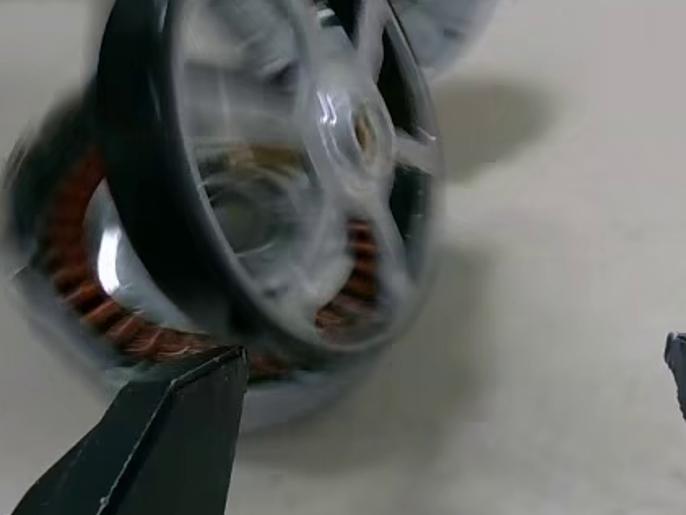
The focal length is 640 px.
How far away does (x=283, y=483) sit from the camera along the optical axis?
0.146 metres

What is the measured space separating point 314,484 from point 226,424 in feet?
0.199

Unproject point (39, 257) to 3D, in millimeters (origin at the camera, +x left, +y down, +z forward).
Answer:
(69, 0, 151)

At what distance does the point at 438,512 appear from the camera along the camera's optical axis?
0.140 meters

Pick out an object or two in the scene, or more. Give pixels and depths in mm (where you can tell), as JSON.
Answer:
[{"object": "motor housing", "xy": [99, 302], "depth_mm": 145}, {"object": "spoked rotor", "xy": [298, 130]}]

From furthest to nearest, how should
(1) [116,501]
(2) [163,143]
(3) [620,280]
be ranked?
(3) [620,280] > (2) [163,143] > (1) [116,501]

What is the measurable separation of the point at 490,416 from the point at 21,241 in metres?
0.119

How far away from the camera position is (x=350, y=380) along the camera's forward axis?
159 millimetres

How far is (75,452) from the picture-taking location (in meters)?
0.067

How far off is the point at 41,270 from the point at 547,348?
0.408 feet

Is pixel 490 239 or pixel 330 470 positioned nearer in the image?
pixel 330 470

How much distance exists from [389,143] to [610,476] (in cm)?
9.2

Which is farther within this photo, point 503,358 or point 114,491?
point 503,358

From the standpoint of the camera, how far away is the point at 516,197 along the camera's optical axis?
0.197 m

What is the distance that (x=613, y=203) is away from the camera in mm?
194

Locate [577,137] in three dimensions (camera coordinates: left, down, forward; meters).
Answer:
(-0.079, -0.040, 0.213)

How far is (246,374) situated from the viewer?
100 millimetres

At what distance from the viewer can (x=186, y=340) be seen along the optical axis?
14.0 cm
